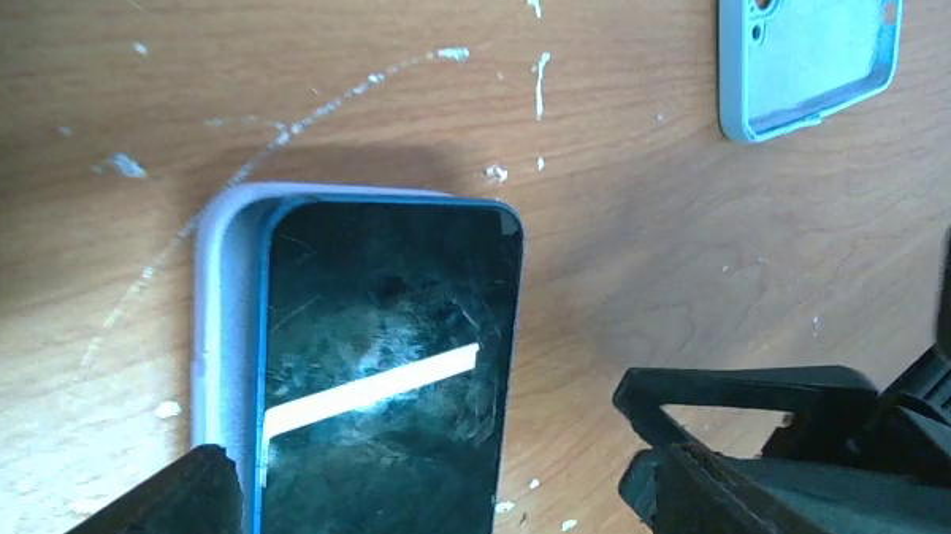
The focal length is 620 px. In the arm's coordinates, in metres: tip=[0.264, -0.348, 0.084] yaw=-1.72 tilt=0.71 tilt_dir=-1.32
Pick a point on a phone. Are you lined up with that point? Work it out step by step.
Phone: pixel (389, 309)
Spot straight below the gripper: (293, 378)
Gap right in the image ≈ 0.025 m
Gap up in the image ≈ 0.012 m
Image right, in the arm's axes = (cos(yaw), sin(yaw)) = (cos(-1.72), sin(-1.72)) = (-0.149, -0.989)
Image up, in the arm's axes = (-sin(yaw), cos(yaw)) = (0.989, -0.149)
Move = gap right × image right + gap up × image up = 0.025 × (-0.149, -0.989) + 0.012 × (0.989, -0.149) = (0.008, -0.027) m
New position = tip + move = (0.264, -0.348) + (0.008, -0.027) = (0.272, -0.375) m
Distance to move = √(0.008² + (-0.027)²) = 0.028 m
Lined up (within 0.02 m)? 0.028 ≥ 0.02, so no
